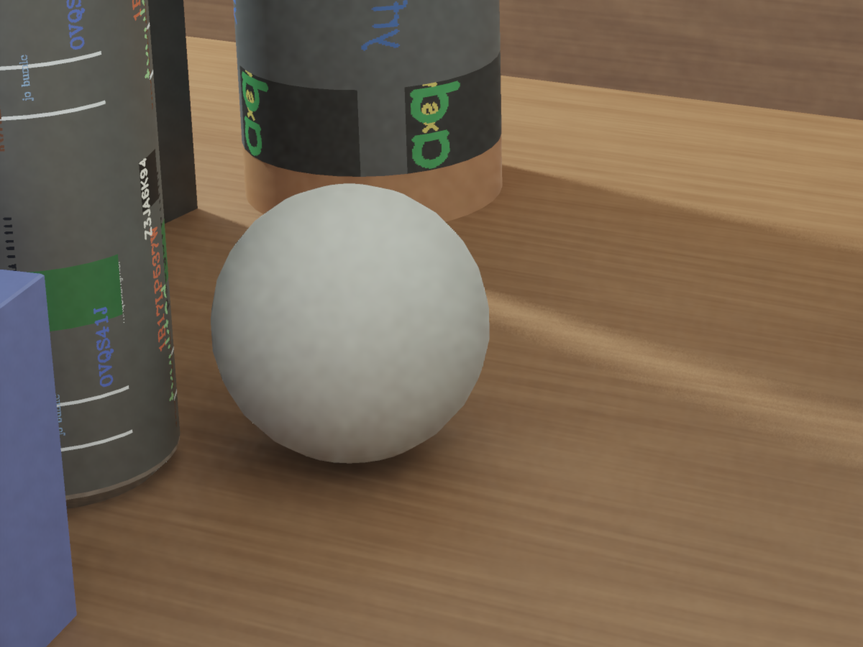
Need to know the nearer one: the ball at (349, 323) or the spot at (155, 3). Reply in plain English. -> Between the spot at (155, 3) and the ball at (349, 323), the nearer to the camera turns out to be the ball at (349, 323).
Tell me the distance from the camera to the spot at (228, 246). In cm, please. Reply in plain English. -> Measured from the camera, the spot at (228, 246) is 61.9 cm away.
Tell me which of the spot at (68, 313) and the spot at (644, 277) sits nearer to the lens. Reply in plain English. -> Looking at the spot at (68, 313) and the spot at (644, 277), the camera sits closer to the spot at (68, 313).
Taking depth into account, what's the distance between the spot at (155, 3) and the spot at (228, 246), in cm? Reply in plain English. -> The Euclidean distance from the spot at (155, 3) to the spot at (228, 246) measures 6.4 cm.
